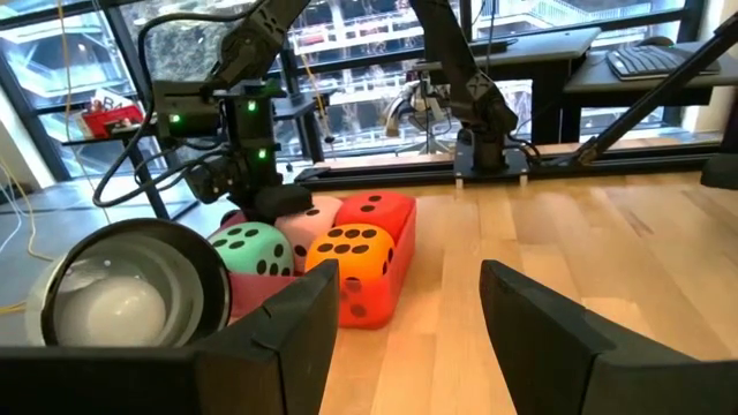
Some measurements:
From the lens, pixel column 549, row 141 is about 1153 mm away.
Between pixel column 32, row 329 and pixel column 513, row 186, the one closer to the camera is pixel column 32, row 329.
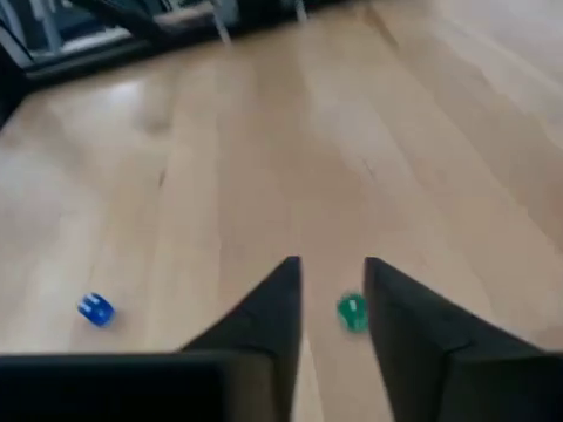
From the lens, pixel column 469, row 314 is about 70 mm away.
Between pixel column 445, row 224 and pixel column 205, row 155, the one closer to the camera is pixel column 445, row 224.
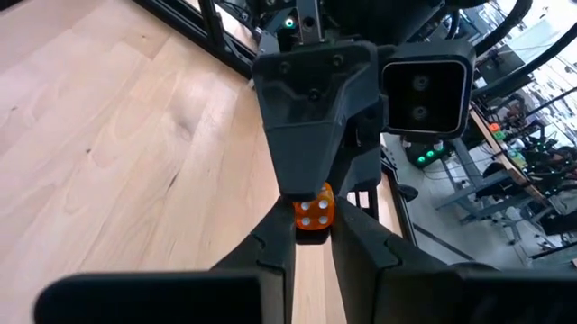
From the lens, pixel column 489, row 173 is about 3024 mm away.
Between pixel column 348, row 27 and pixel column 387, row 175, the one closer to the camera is pixel column 348, row 27.
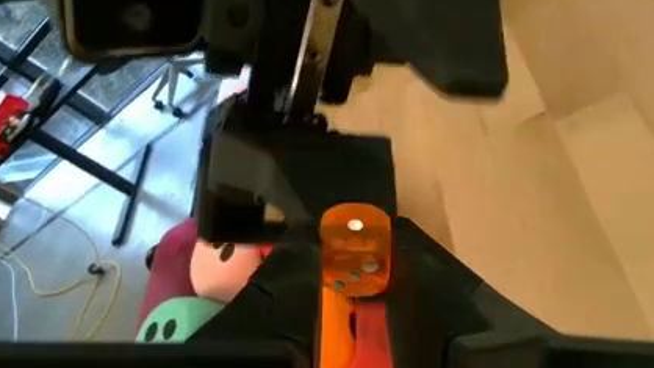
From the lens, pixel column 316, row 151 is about 158 mm away.
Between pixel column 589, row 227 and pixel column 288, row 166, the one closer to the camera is pixel column 288, row 166.
